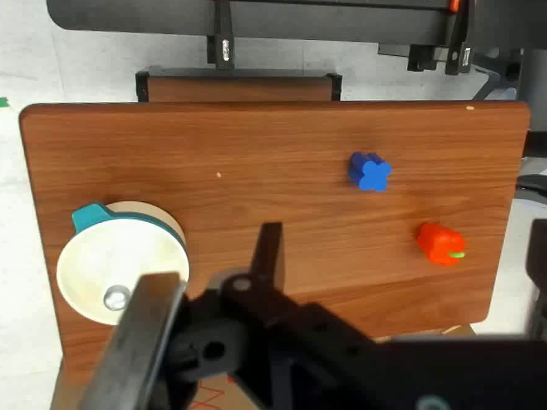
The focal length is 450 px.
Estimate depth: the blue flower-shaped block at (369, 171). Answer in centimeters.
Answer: 51.6 centimeters
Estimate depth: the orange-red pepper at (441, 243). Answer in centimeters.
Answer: 57.0 centimeters
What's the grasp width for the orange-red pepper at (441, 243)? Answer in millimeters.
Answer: 50 millimeters
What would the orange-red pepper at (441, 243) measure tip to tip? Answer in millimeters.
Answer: 71 millimeters
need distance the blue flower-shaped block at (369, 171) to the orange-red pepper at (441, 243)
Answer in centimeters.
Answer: 14.1 centimeters
